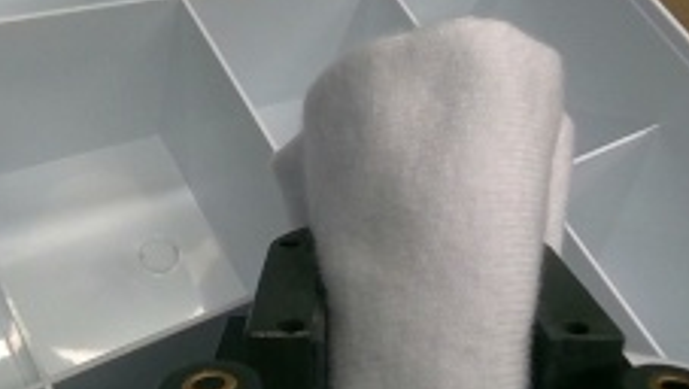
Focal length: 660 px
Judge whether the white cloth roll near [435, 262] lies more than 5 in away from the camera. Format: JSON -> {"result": false}
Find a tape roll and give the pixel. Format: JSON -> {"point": null}
